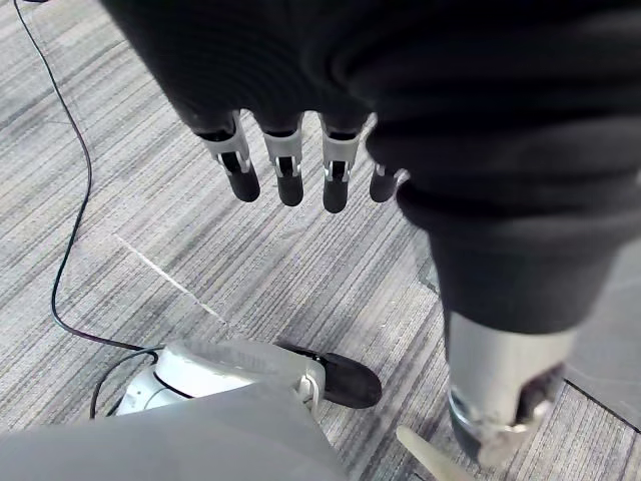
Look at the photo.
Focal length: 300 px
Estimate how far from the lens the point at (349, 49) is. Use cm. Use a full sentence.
The range from the camera to the point at (349, 49) is 5.8 centimeters.

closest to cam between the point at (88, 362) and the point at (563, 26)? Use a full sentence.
In this photo, of the point at (88, 362) and the point at (563, 26), the one closer to the camera is the point at (563, 26).

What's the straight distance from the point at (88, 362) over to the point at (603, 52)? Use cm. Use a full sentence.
A straight line from the point at (88, 362) to the point at (603, 52) would be 64.8 centimeters long.

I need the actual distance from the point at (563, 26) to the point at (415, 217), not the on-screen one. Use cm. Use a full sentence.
As the crow flies, the point at (563, 26) to the point at (415, 217) is 5.5 centimeters.

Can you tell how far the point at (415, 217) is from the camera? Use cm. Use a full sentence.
The point at (415, 217) appears at a camera distance of 7.6 centimeters.

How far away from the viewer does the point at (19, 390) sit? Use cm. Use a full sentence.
The point at (19, 390) has a depth from the camera of 46.4 centimeters.

